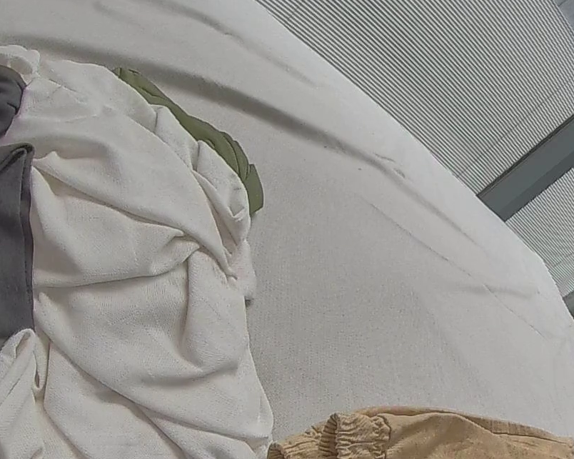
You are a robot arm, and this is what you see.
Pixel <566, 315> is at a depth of 1.00 m.
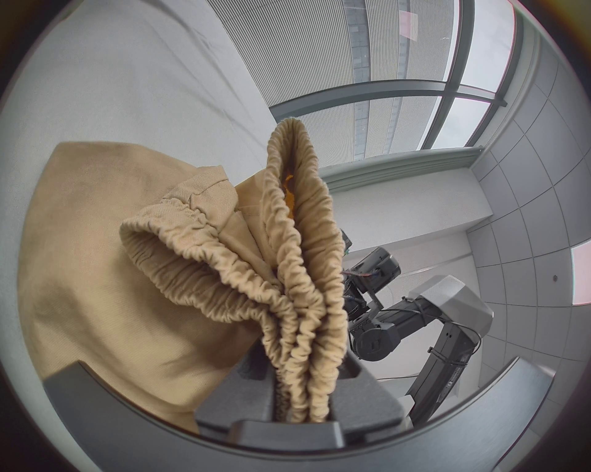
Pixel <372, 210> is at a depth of 1.75 m.
